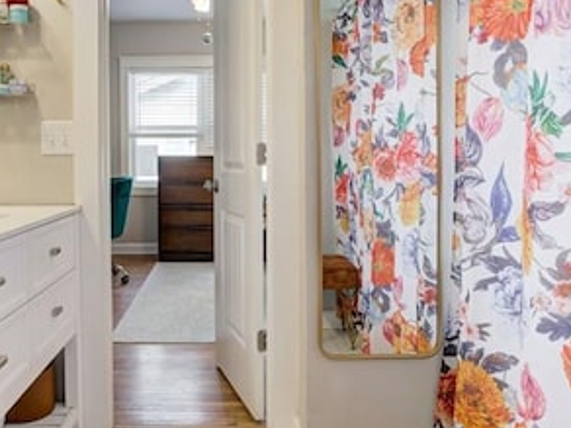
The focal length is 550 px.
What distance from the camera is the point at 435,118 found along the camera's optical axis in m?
1.79

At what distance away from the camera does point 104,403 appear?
2.09m

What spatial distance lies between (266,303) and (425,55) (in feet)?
3.51

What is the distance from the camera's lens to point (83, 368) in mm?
2037

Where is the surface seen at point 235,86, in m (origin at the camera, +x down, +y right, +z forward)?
(-0.57, -0.23, 2.38)

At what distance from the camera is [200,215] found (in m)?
5.27

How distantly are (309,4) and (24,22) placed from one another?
1039 mm

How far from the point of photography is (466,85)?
5.22ft

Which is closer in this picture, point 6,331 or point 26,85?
point 6,331

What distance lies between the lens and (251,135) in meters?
2.22

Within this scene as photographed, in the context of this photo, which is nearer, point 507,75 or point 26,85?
point 507,75

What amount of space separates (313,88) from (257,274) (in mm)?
823

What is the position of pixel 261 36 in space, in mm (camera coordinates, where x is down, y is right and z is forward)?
(-707, -101, 2110)

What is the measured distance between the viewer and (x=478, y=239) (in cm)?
161

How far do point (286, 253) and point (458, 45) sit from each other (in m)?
0.90

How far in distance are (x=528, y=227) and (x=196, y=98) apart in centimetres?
456

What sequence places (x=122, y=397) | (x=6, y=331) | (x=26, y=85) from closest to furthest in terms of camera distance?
(x=6, y=331) < (x=26, y=85) < (x=122, y=397)

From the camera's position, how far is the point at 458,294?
181 centimetres

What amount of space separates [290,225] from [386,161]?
42 centimetres

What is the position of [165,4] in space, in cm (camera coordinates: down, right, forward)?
(-191, -110, 473)

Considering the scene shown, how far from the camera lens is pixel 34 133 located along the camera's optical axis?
6.36 ft

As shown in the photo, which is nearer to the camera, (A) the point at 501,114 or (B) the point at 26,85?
(A) the point at 501,114

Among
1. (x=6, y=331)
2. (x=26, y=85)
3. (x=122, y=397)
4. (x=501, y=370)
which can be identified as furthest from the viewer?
(x=122, y=397)
